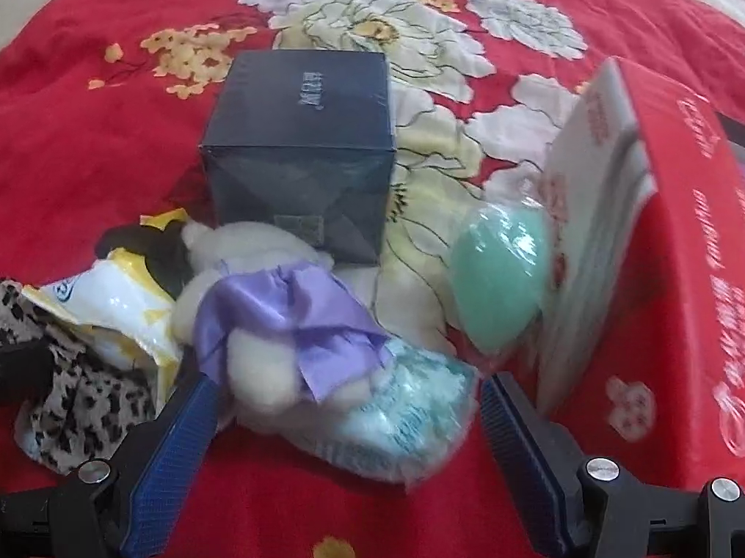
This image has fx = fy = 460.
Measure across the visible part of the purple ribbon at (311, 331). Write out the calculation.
Actual span: about 5.8 cm
Endpoints: (197, 310), (383, 345)
Apparent span = sqrt((383 - 197)^2 + (345 - 310)^2) = 189 px
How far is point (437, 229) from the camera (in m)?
0.214
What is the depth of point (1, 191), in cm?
20.9
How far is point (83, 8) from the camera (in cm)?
30.2
